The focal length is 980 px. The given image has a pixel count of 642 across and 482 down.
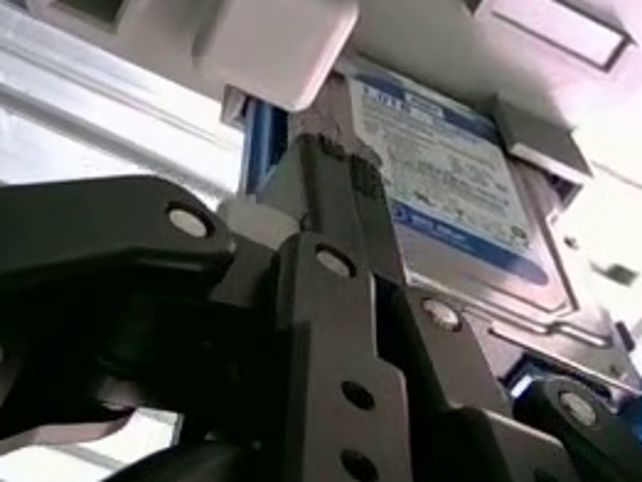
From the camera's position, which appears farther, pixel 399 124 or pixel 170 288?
pixel 399 124

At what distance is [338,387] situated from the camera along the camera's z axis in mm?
96

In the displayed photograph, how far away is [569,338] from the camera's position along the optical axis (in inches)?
9.89

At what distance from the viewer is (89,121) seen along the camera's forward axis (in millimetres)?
375

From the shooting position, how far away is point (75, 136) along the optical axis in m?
0.377

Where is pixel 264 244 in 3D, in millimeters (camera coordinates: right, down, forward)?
(-8, 1, 131)

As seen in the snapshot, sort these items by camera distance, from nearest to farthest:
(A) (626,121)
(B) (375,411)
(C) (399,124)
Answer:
1. (B) (375,411)
2. (C) (399,124)
3. (A) (626,121)

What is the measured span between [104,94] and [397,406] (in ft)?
0.966

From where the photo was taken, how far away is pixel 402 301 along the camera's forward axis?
12.9 centimetres

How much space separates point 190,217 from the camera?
0.120 m

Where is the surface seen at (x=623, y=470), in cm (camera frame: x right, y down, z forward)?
(3.4, 2.6, 11.3)

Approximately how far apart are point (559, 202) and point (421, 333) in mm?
219

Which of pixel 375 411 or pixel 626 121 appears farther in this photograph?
pixel 626 121

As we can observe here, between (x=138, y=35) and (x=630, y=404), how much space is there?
212 millimetres

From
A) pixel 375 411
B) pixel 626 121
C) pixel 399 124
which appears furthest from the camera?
pixel 626 121

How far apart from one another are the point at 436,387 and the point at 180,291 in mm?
31

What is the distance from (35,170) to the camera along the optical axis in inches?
15.15

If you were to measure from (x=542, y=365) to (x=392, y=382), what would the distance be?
0.148 meters

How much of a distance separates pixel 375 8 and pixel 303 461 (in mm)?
285

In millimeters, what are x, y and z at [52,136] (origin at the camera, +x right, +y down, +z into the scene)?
(-106, -41, 377)

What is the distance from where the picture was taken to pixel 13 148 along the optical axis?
37.9 cm

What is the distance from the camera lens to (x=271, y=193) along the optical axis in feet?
0.531
